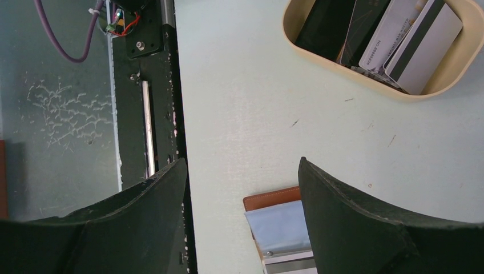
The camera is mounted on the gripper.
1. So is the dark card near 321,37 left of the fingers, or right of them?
I'd say right.
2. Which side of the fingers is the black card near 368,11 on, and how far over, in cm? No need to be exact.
For the black card near 368,11: 14 centimetres to the right.
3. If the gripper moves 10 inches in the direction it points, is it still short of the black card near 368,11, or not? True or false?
false
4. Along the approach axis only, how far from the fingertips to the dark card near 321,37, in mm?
197 millimetres from the fingertips.
